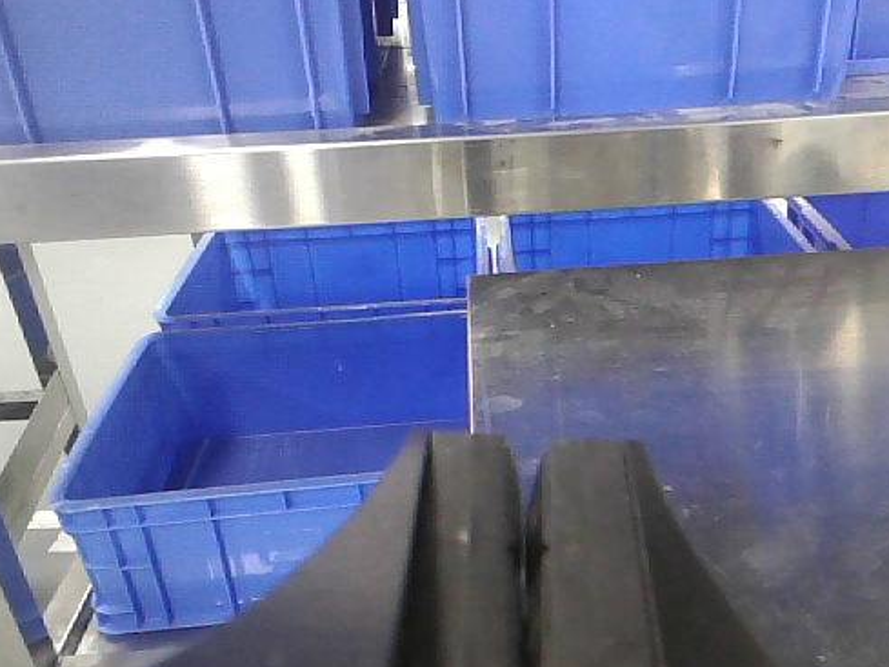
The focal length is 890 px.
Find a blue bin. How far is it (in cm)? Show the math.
Location: (551, 8)
Edge pixels: (409, 12), (853, 12)
Apparent size = 853 - 409 = 444 px
True size ~ 31.6 cm
Distance from the camera = focal length * true size / apparent size = 890 * 31.6 / 444 = 63.3 cm
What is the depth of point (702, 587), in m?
0.09
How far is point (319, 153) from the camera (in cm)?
60.1
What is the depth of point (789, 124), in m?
0.60
